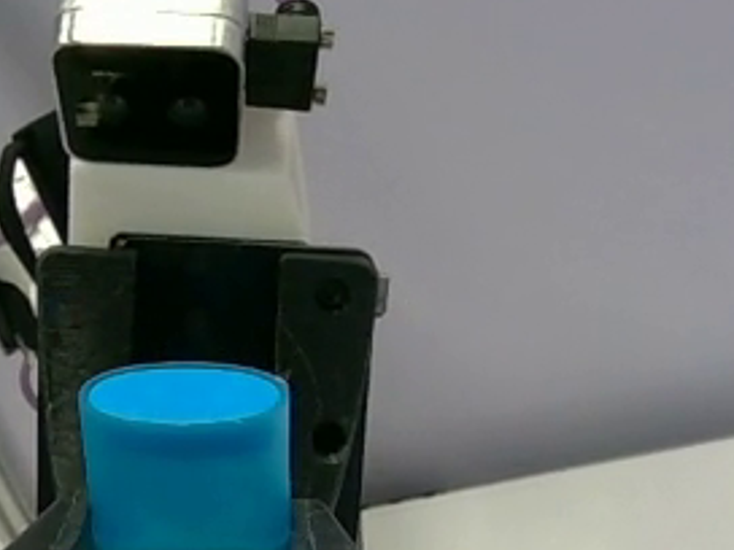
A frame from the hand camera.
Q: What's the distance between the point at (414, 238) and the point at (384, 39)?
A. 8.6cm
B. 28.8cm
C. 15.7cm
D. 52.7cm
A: C
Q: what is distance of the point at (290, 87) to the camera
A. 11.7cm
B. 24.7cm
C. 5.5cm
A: B
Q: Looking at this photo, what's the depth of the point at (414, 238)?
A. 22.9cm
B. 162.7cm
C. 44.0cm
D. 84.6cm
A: D
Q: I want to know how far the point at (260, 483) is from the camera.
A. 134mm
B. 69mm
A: A
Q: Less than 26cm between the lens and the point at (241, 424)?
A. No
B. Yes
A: B
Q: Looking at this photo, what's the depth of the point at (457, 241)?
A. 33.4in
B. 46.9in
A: A
